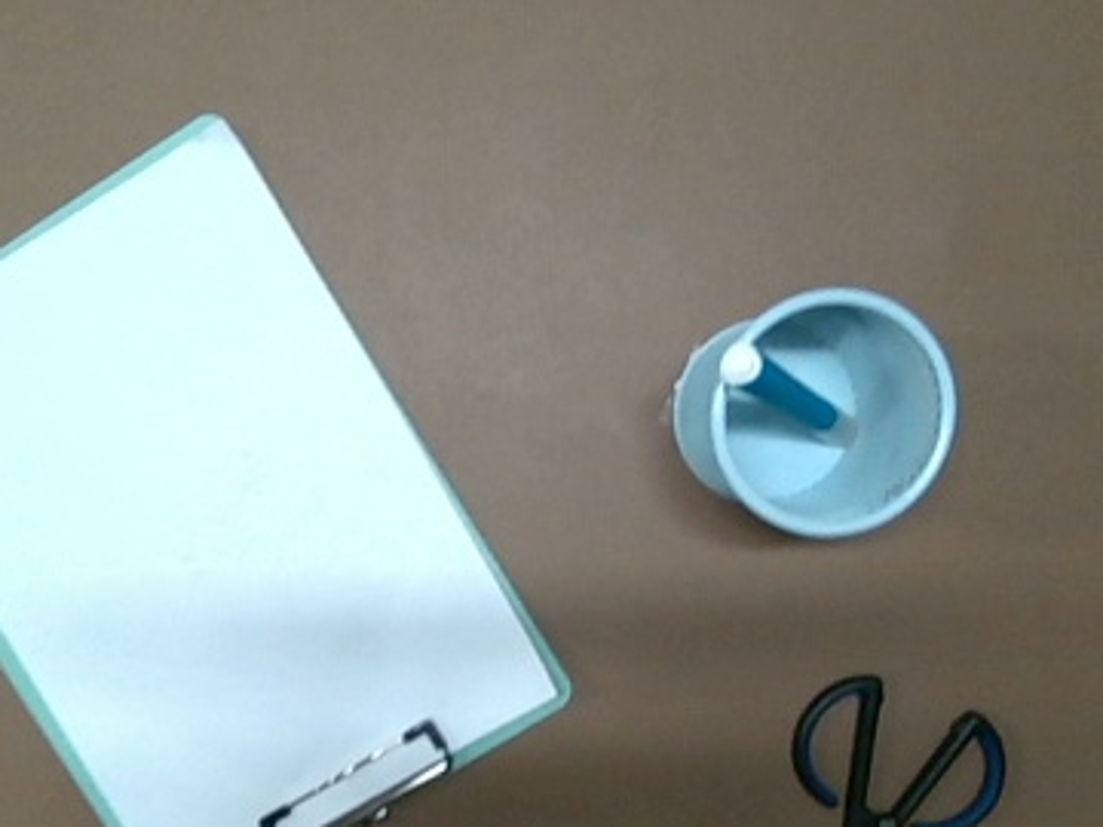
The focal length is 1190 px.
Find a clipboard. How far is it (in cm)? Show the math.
Position in the image: (136, 436)
Endpoints: (14, 242), (384, 809)
Size in pixels = sqrt((384 - 14)^2 + (809 - 242)^2) = 677 px
Real size: about 30.6 cm
Distance from the camera = focal length * real size / size in pixels = 1190 * 30.6 / 677 = 53.8 cm
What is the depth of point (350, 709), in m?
0.547
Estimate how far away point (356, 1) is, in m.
0.513
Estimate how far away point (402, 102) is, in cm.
51.8
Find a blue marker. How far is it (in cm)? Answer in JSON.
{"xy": [749, 369], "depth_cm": 41.0}
